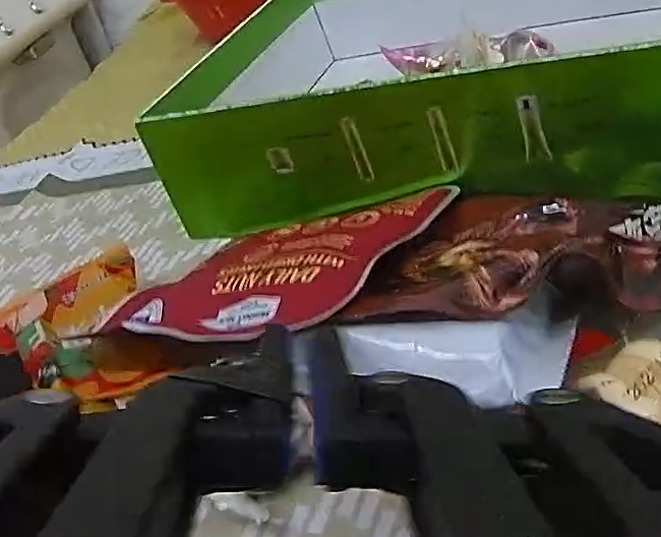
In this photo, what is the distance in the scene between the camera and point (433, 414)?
90 mm

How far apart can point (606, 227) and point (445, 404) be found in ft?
0.49

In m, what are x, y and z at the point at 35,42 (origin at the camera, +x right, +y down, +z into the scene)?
(-0.325, -0.242, 0.763)

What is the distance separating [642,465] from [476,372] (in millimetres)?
112

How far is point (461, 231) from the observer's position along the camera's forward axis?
0.25m

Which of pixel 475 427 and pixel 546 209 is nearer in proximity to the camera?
pixel 475 427

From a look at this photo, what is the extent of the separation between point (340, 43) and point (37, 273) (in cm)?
25.3

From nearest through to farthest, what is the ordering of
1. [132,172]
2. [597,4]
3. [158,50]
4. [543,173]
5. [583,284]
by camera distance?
[583,284]
[543,173]
[597,4]
[132,172]
[158,50]

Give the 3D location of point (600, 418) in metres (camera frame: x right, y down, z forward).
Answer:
(0.032, 0.019, 0.086)

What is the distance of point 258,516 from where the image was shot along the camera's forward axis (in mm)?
222

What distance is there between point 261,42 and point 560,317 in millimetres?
296

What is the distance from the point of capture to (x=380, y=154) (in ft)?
0.98

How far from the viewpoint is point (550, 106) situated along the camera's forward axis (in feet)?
0.85

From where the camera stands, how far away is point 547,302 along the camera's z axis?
0.21m

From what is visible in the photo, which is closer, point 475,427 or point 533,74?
point 475,427

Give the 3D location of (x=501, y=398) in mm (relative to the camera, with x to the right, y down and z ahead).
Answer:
(43, 33, 186)

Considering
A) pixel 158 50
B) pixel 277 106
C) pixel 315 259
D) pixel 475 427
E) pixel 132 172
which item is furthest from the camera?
pixel 158 50

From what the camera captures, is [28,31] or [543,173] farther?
[28,31]

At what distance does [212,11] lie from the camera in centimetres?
62.8

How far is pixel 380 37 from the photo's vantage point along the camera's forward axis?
48.9 cm

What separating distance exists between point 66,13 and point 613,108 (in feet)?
2.33

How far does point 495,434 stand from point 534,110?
19.7cm

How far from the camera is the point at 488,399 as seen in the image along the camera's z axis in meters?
0.19
